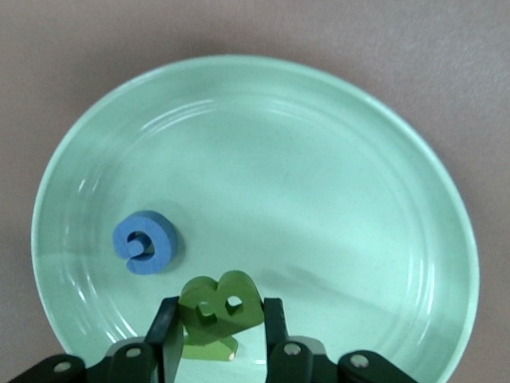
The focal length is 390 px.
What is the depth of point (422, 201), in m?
0.16
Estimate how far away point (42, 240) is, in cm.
18.0
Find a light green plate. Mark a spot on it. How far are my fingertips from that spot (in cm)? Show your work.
Where the fingertips would meet: pixel (221, 318), depth: about 16.4 cm
Light green plate: pixel (288, 179), depth: about 17.6 cm
Forward = object depth - fingertip depth = 17.6 - 16.4 = 1.2 cm
Right of the fingertips: about 3.0 cm
Down from the fingertips: about -5.9 cm
Straight-line distance = sqrt(forward^2 + right^2 + down^2) = sqrt(1.2^2 + 3.0^2 + (-5.9)^2) = 6.7 cm
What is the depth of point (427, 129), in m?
0.16
